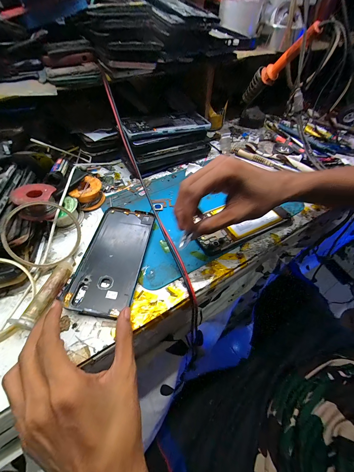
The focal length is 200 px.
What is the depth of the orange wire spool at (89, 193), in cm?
33.1
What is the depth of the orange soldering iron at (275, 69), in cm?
39.0
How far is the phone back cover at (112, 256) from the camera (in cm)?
26.8
